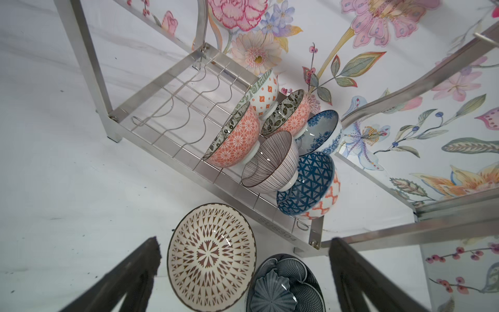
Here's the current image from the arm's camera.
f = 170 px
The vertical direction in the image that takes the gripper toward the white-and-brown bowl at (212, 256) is down.
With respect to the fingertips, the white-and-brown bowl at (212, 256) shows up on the left side of the frame.
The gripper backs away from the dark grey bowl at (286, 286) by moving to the left.
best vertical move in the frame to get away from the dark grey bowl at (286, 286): up
